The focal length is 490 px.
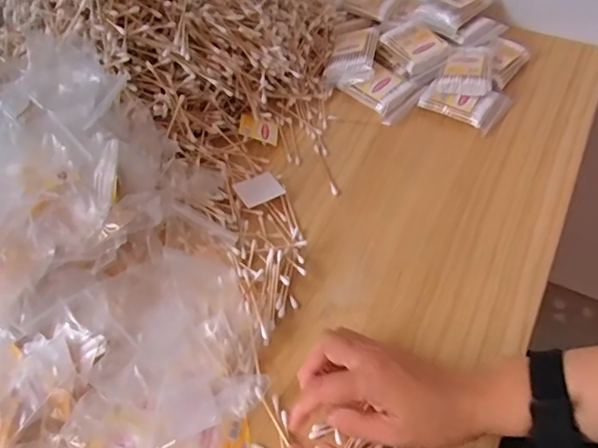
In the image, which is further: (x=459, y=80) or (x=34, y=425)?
(x=459, y=80)

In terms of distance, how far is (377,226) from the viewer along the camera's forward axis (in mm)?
485

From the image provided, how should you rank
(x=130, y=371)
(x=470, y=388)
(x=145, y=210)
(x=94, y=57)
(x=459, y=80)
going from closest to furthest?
(x=470, y=388) < (x=130, y=371) < (x=145, y=210) < (x=94, y=57) < (x=459, y=80)

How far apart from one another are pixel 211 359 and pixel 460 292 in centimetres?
22.4

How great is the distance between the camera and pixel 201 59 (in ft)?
1.715

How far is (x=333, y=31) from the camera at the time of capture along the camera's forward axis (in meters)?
0.637

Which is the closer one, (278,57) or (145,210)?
(145,210)

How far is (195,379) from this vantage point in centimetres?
40.0

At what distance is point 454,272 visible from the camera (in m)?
0.454

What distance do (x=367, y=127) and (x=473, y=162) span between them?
0.121 m

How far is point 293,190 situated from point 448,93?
0.209 m

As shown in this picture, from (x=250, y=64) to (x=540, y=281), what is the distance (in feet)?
1.205

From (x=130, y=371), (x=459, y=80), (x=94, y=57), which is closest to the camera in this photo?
(x=130, y=371)

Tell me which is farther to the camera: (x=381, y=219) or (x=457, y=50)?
(x=457, y=50)

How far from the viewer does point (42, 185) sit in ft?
1.367

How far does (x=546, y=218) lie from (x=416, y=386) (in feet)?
0.845

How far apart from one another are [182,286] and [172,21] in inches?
10.65

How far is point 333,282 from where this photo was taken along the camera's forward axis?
1.475 feet

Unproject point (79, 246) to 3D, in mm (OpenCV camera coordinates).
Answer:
(-185, 19, 415)

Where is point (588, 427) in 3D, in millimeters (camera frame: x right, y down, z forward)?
(170, 120, 289)

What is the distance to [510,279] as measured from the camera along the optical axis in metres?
0.444

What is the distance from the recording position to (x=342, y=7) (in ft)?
2.082

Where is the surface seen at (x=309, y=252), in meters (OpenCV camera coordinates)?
(0.010, 0.027, 0.469)
